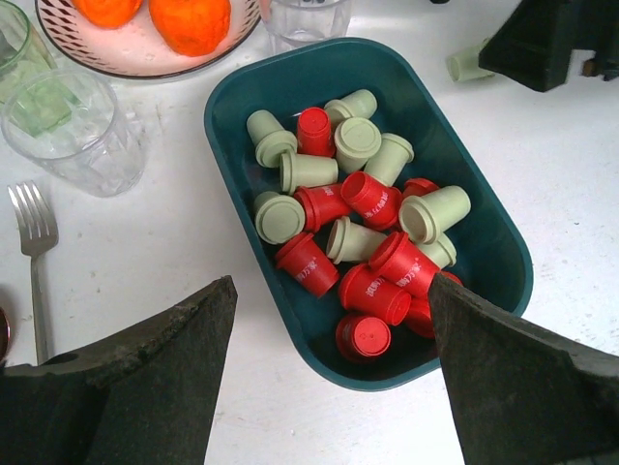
Input: Not the pixel distance, the real one: how far is the point at (383, 180) from the point at (571, 300)? Roughly is fine.
Output: 7 in
Input: What's the camera's distance to the point at (383, 180)? Roughly is fine.
Output: 12 in
Input: What's the depth of the point at (318, 261) in this frame? Roughly is fine.
Output: 11 in
Input: Is the point at (576, 364) in front of the point at (141, 108), as seen from the camera? Reply YES or NO.
Output: YES
